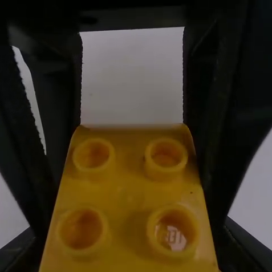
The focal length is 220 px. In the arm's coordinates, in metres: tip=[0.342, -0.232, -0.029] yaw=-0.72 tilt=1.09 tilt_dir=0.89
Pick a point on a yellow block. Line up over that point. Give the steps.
Yellow block: pixel (127, 191)
Going straight down, the gripper lands at: (132, 219)
Offset right in the picture ~ 0.003 m
Offset up in the picture ~ -0.004 m
Picture right, in the arm's axes = (cos(yaw), sin(yaw)) = (cos(-0.72), sin(-0.72)) = (0.752, -0.659)
Picture up, in the arm's axes = (-sin(yaw), cos(yaw)) = (0.659, 0.752)
Move = offset right * picture right + offset up * picture up = 0.003 * (0.752, -0.659) + (-0.004) * (0.659, 0.752) = (0.000, -0.005) m
Goal = tip + move = (0.342, -0.232) + (0.000, -0.005) = (0.342, -0.237) m
Distance to move = sqrt(0.000**2 + (-0.005)**2) = 0.005 m
Lined up already (within 0.02 m)? 0.005 < 0.02, so yes
